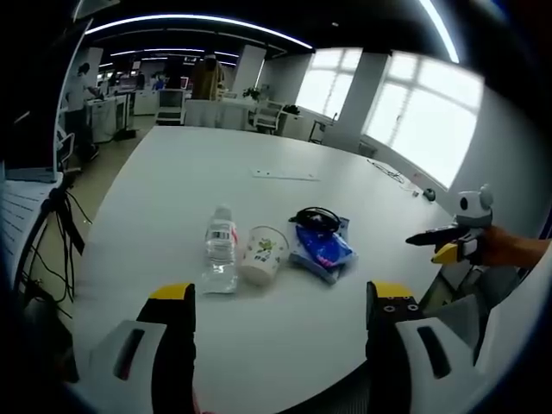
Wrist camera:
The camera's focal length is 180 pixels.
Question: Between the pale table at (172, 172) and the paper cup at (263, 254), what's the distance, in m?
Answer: Roughly 0.393 m in a straight line.

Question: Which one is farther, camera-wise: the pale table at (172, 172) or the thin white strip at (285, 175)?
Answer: The thin white strip is further.

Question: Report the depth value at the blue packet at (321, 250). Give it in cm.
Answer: Somewhere near 35.8 cm.

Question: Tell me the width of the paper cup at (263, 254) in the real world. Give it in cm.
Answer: Around 5.9 cm, I'd say.

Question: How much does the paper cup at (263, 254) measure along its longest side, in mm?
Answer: Approximately 96 mm.

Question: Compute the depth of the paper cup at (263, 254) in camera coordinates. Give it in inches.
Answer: Around 10.3 in.

